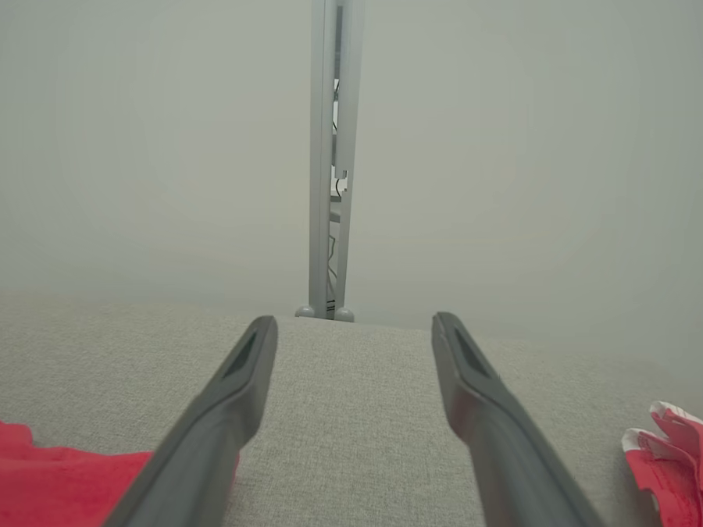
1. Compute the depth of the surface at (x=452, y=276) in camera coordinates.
70.1 centimetres.
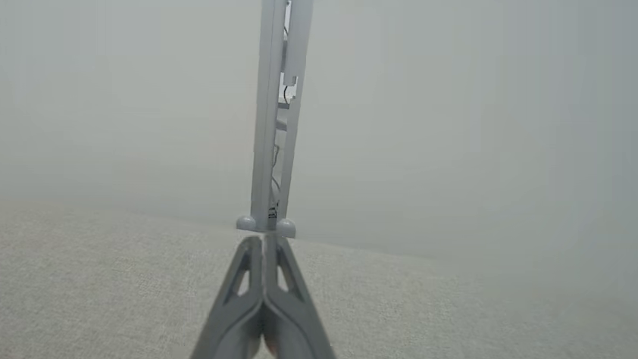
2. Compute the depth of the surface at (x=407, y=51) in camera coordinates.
58.6 centimetres.
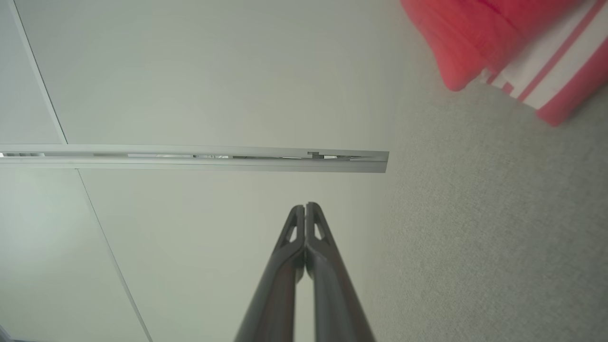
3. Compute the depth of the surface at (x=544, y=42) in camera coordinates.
10.9 centimetres.
